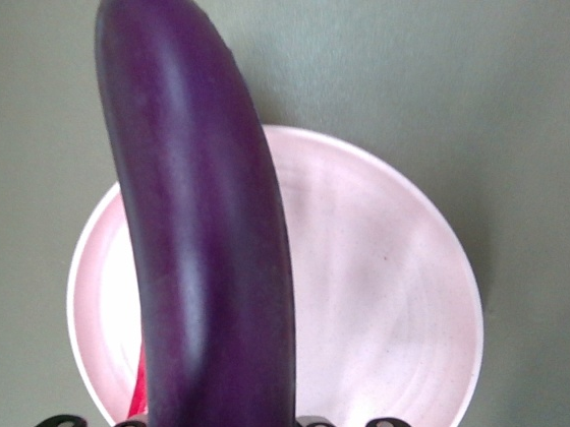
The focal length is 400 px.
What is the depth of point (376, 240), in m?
0.18
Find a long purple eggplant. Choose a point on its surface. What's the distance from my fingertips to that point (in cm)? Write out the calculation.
Where the fingertips would meet: at (233, 397), depth ≈ 16.4 cm
Long purple eggplant: at (190, 151), depth ≈ 7.9 cm
Ahead = object depth - fingertip depth = 7.9 - 16.4 = -8.5 cm
Right of the fingertips ≈ -0.3 cm
Down from the fingertips ≈ -8.2 cm
Distance = sqrt(ahead^2 + right^2 + down^2) = sqrt((-8.5)^2 + (-0.3)^2 + (-8.2)^2) = 11.8 cm
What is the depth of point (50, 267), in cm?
23.0
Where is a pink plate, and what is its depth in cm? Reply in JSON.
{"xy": [390, 329], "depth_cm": 19.6}
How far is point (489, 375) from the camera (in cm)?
20.0
